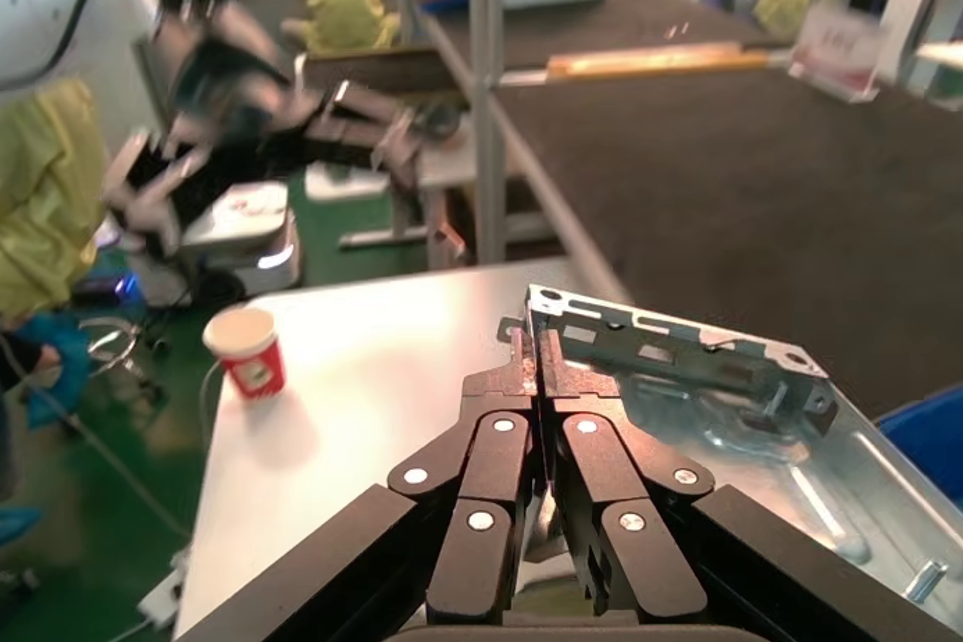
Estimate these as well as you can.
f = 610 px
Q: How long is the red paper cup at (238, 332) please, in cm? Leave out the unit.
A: 10
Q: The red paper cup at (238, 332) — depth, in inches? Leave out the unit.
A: 26
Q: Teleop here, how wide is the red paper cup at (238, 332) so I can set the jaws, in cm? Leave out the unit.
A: 6
